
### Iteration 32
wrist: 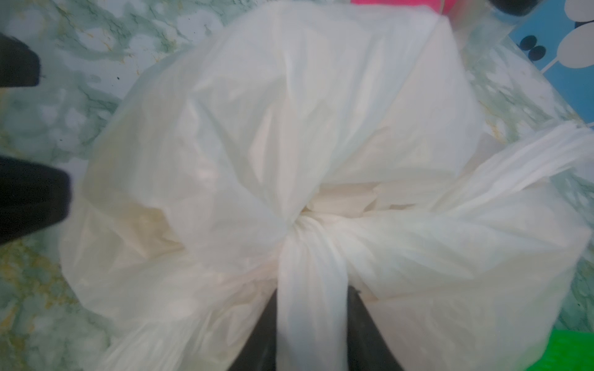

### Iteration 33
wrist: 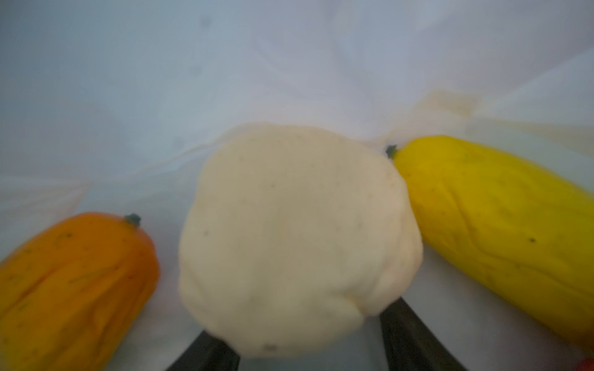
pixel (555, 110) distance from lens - 14 cm.
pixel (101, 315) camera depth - 7 cm.
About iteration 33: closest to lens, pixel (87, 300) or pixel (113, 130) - Pixel (87, 300).
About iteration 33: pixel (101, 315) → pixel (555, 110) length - 26 cm.
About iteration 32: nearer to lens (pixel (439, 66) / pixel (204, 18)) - Pixel (439, 66).
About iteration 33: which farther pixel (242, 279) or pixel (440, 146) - Pixel (440, 146).
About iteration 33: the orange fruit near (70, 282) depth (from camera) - 7 cm.
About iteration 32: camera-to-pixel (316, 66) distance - 7 cm.
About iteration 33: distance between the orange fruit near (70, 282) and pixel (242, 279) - 6 cm.
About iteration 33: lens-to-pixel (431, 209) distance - 8 cm.
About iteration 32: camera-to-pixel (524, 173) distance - 9 cm.
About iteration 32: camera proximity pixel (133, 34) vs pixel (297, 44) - Pixel (297, 44).
